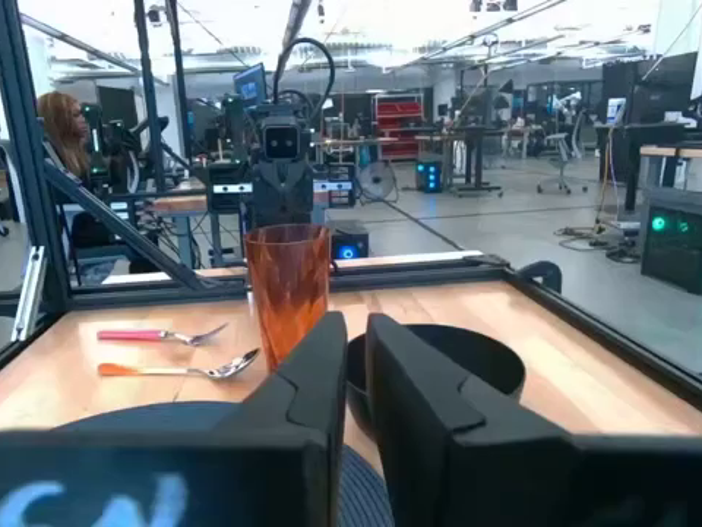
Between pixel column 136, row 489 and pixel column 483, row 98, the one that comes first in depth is pixel column 136, row 489.
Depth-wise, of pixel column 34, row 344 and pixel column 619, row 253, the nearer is pixel column 34, row 344.
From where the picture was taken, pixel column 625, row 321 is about 102.7 in away.
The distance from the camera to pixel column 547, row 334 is 24.3 in.
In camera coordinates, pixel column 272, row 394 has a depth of 2.6 in.
